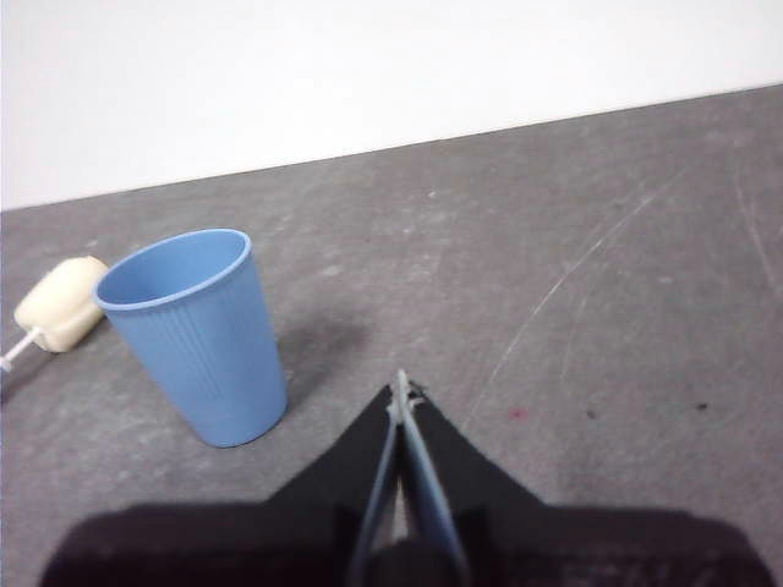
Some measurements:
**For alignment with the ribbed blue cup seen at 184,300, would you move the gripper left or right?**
left

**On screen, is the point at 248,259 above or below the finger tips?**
above

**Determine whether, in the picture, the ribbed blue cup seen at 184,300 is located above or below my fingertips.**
above

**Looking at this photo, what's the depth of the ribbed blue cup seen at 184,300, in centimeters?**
approx. 25.8 centimetres

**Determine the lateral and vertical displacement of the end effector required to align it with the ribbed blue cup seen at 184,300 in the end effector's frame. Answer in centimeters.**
10.1 centimetres to the left, then 2.4 centimetres down

